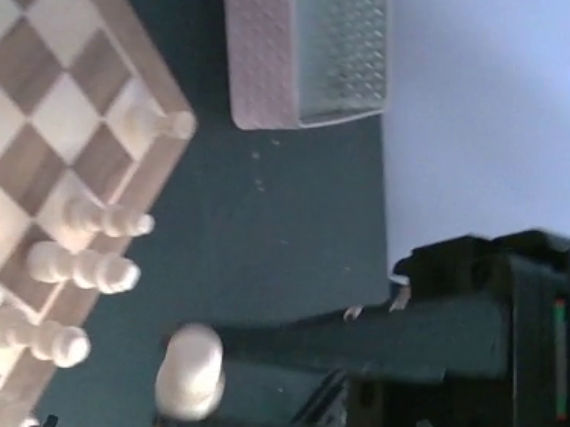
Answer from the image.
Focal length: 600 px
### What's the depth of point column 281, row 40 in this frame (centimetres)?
39

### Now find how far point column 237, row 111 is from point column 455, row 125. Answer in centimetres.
35

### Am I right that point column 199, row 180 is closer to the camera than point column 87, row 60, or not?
Nope

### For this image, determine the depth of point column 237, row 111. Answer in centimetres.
42

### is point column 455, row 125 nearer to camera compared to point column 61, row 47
Nope

